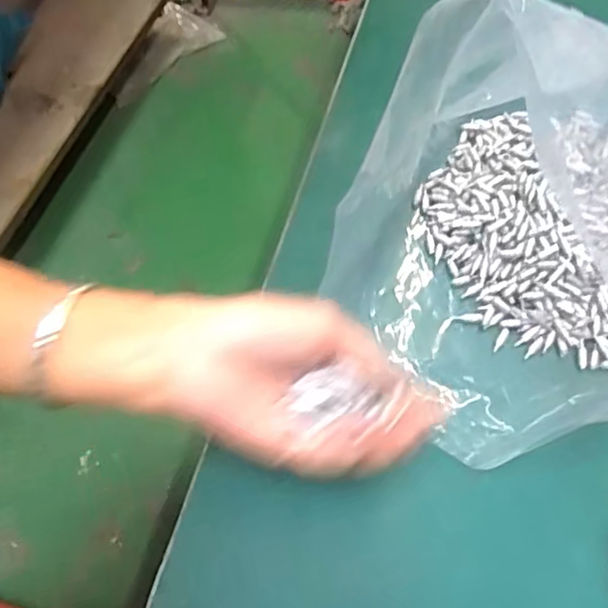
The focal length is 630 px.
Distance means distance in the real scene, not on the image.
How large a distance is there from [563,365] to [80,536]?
0.853m

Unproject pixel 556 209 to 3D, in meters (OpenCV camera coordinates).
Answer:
(0.164, -0.061, 0.432)

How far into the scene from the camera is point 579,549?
1.140ft

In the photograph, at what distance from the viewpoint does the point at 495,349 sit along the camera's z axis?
0.413 meters

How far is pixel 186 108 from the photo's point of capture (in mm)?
1483

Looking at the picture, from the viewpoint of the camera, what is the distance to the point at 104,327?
0.928 ft

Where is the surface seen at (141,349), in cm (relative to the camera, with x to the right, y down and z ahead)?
(-7.5, 2.1, 27.8)

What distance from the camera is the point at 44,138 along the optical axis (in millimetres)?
1155

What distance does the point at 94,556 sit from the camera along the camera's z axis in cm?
97.1

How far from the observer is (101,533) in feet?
3.250

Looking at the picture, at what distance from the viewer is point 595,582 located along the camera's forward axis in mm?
339

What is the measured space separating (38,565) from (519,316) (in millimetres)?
876

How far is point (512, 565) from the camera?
33.9 centimetres

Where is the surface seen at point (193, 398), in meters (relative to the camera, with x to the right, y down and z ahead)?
(-0.051, 0.043, 0.273)
